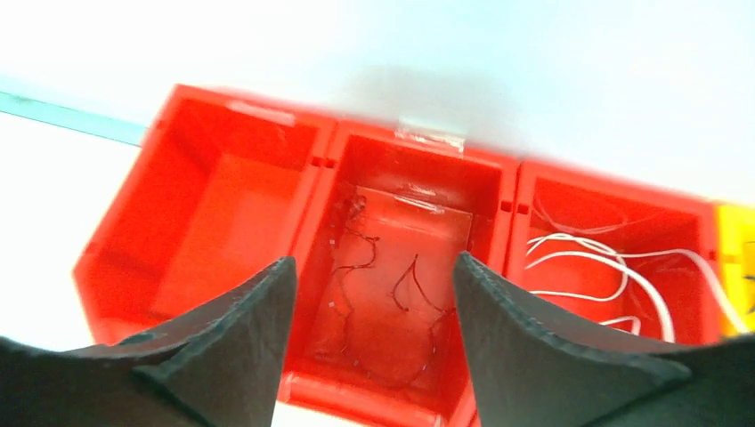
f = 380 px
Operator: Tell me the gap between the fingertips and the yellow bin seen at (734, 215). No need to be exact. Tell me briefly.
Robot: The yellow bin seen at (734, 215) lies roughly 233 mm from the fingertips.
